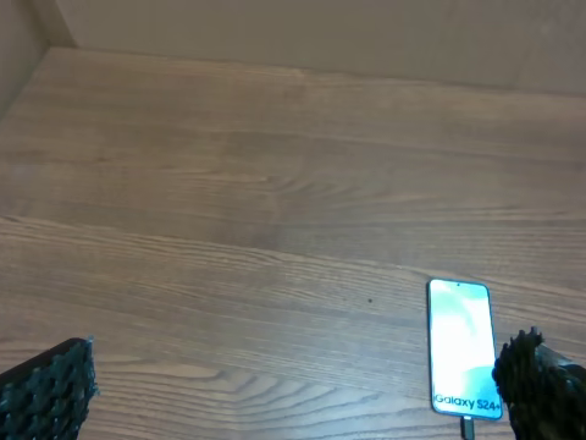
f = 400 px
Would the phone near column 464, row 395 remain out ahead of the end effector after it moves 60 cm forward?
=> nope
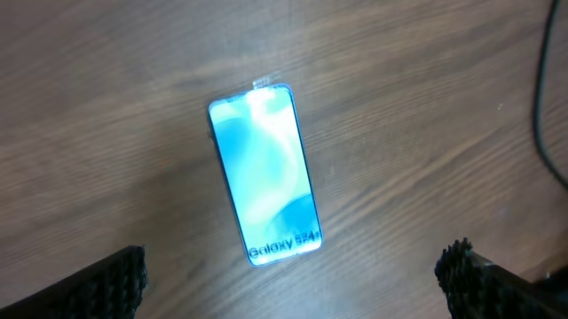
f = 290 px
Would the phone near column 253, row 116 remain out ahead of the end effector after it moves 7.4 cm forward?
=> yep
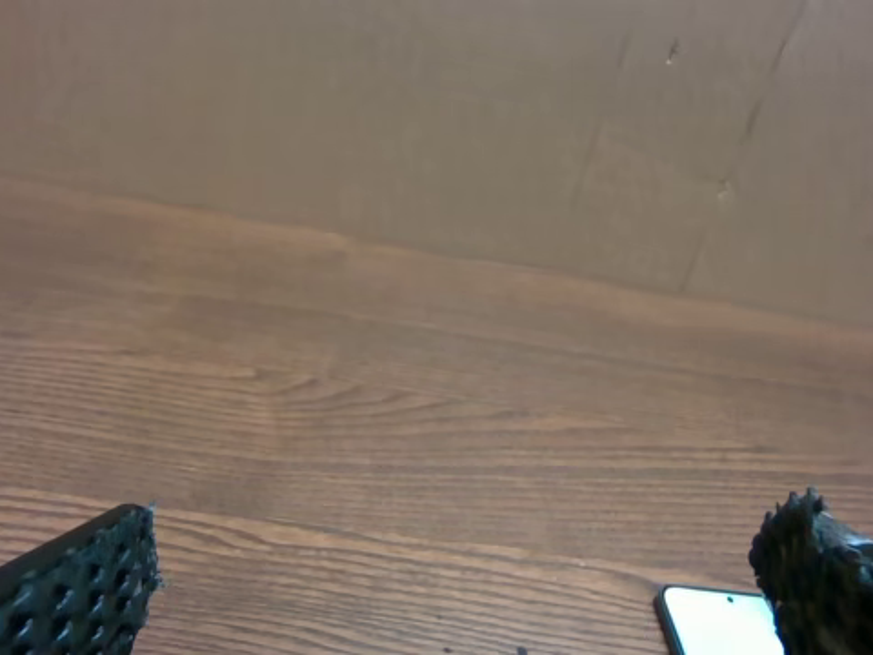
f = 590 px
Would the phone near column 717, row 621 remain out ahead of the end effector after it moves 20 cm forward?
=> nope
